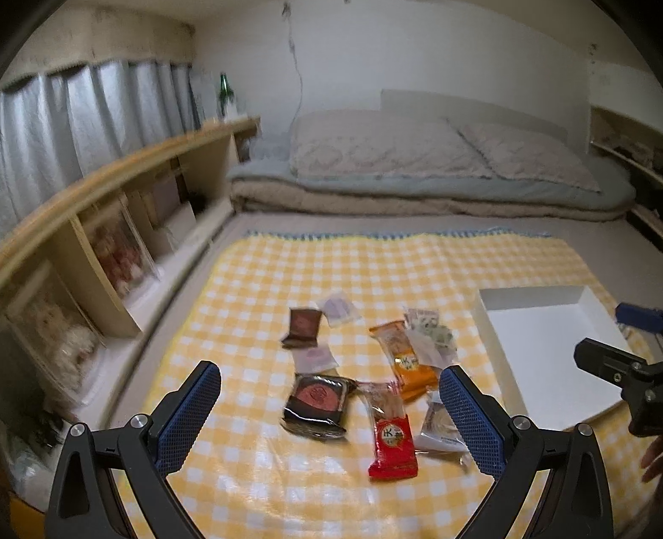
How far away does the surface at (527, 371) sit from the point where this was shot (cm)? About 31.8 cm
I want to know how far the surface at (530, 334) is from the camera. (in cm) About 37.5 cm
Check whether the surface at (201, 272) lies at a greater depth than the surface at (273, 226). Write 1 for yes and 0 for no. 0
